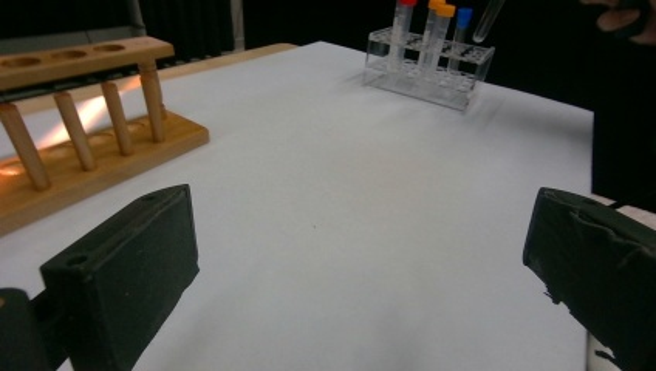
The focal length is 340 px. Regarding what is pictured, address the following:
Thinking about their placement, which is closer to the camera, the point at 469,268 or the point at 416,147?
the point at 469,268

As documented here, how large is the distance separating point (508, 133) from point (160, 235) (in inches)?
16.76

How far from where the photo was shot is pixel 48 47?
4.481 ft

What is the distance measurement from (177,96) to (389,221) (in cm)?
31.2

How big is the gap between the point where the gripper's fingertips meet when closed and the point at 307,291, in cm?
10.3

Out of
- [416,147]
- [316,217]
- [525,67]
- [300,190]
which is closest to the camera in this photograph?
[316,217]

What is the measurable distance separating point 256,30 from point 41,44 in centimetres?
85.6

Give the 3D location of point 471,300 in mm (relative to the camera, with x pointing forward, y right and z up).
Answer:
(204, 87, -70)

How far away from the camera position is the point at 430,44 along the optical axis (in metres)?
0.441

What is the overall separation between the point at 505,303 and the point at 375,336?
8.7cm

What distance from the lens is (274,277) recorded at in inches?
8.06

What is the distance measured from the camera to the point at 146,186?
26.4 cm

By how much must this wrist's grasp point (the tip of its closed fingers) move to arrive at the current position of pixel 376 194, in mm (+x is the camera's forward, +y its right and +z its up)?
(170, 31, 1)

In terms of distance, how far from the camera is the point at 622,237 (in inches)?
2.48

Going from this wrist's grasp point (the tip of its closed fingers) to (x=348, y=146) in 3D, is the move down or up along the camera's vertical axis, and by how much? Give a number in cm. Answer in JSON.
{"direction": "up", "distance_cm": 4.9}

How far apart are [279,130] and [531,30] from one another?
81.6cm

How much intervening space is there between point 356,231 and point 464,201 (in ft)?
0.347

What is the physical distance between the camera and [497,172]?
329 mm

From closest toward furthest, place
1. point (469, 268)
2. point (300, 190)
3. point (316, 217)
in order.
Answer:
1. point (469, 268)
2. point (316, 217)
3. point (300, 190)

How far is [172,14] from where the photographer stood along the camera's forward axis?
7.063ft

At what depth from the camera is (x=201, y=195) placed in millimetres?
262

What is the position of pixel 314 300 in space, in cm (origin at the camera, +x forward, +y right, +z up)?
(19.4, -0.8, -6.6)

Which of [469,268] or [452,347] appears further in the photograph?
[469,268]

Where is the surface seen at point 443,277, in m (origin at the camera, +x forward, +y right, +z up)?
(0.217, 0.074, -0.059)

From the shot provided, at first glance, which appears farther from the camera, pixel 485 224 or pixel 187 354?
pixel 485 224

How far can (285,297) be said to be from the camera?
0.636ft

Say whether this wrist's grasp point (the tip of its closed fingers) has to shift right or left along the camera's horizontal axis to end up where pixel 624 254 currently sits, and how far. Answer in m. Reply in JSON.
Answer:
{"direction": "right", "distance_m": 0.045}
